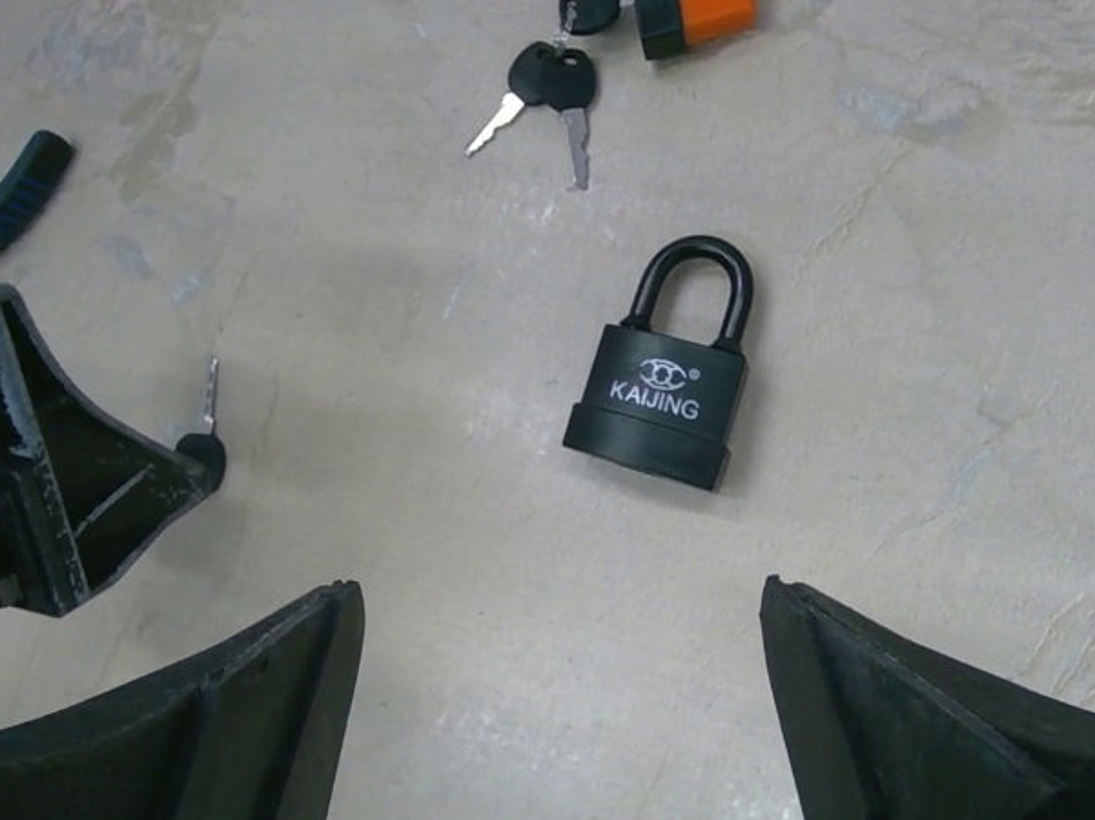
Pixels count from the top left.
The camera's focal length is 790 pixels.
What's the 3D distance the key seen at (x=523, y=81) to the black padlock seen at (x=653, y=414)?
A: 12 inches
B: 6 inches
B
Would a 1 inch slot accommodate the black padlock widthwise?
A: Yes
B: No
B
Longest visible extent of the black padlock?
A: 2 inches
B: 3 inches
B
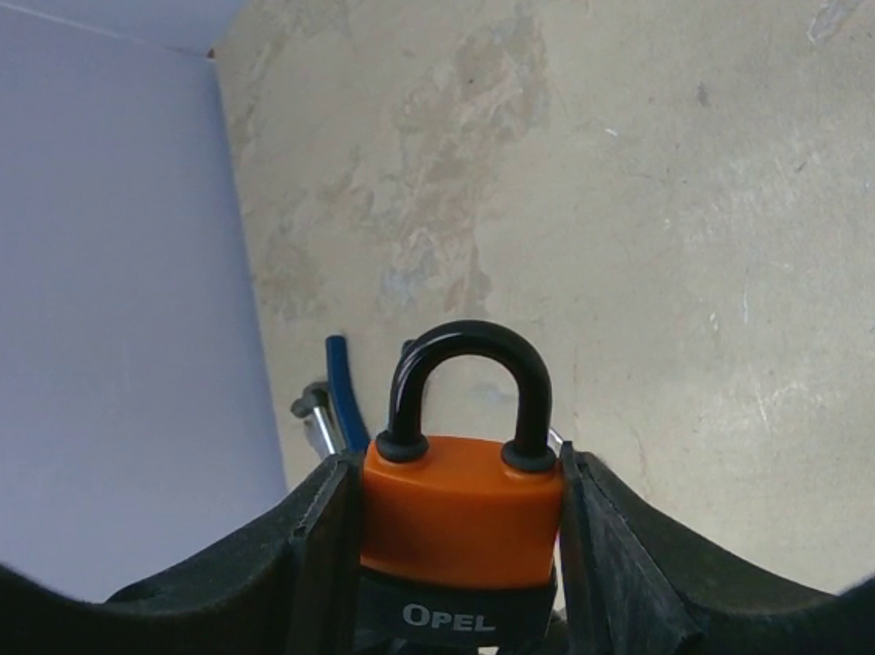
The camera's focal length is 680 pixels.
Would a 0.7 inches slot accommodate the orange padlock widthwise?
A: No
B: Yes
A
